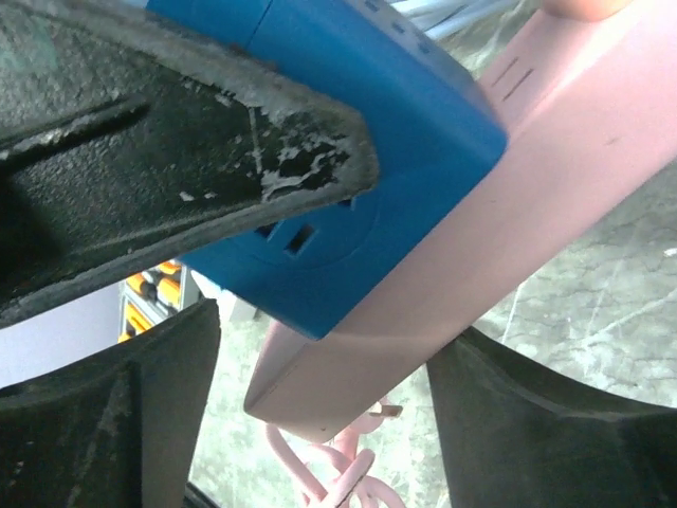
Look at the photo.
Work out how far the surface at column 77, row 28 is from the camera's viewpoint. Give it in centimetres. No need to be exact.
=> Around 6 cm.
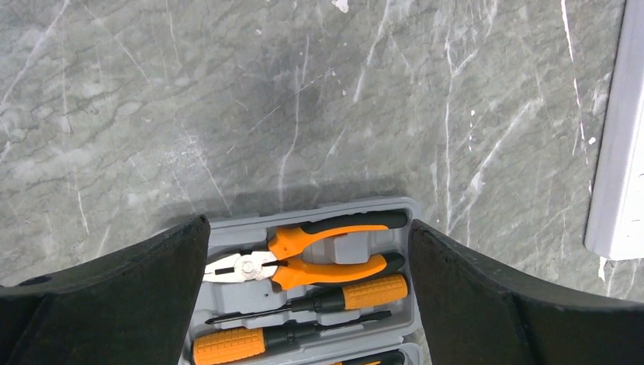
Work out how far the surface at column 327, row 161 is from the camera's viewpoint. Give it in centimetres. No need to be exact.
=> Around 26 cm.
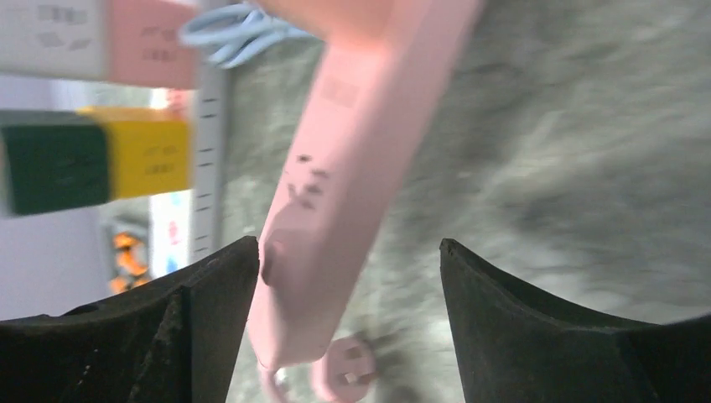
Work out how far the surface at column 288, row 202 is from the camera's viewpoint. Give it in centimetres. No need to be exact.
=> Around 14 cm.
